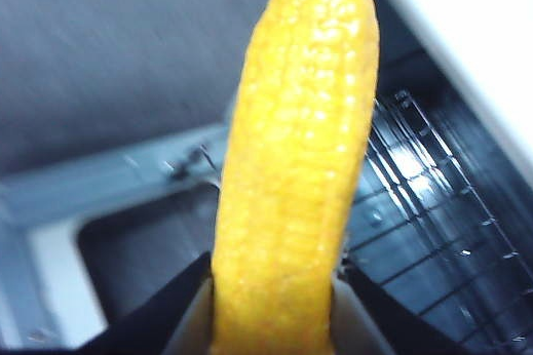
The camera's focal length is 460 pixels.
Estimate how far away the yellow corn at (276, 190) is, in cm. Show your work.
Real size ≈ 3.2 cm
Endpoints: (222, 183), (350, 201)
Size in pixels = √((350 - 222)² + (201 - 183)²) = 129 px
Distance = focal length · real size / size in pixels = 460 · 3.2 / 129 = 11.4 cm
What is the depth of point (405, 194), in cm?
33.2
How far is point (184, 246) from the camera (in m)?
0.29
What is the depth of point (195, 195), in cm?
31.1
